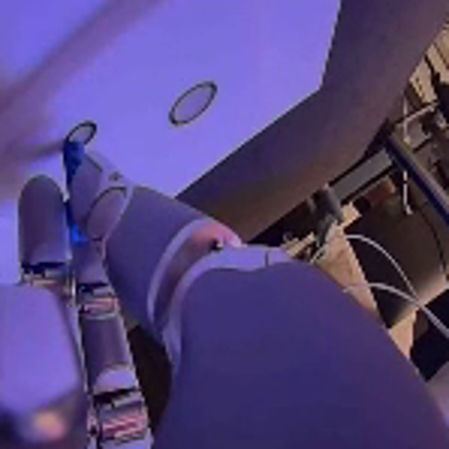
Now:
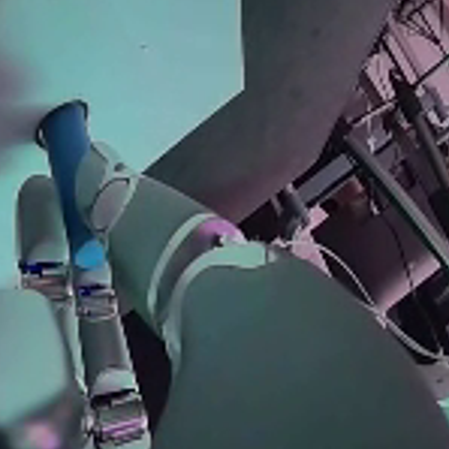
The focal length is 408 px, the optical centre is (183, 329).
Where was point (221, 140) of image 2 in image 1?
[290, 133]
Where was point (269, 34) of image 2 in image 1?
[349, 40]
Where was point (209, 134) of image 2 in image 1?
[283, 127]
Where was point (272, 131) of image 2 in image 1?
[331, 127]
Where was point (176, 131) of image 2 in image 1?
[262, 121]
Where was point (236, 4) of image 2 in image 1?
[332, 13]
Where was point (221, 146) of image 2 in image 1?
[289, 139]
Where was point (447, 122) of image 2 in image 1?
out of view
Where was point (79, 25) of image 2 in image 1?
[223, 20]
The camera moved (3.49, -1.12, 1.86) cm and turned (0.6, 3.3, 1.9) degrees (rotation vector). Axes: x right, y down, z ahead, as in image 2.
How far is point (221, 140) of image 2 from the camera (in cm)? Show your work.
Same point in image 1: (290, 133)
Lens distortion: too large to triangulate
Depth ~ 28.7 cm
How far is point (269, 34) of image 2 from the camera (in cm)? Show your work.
Same point in image 1: (349, 40)
Lens distortion: too large to triangulate
Depth ~ 19.4 cm
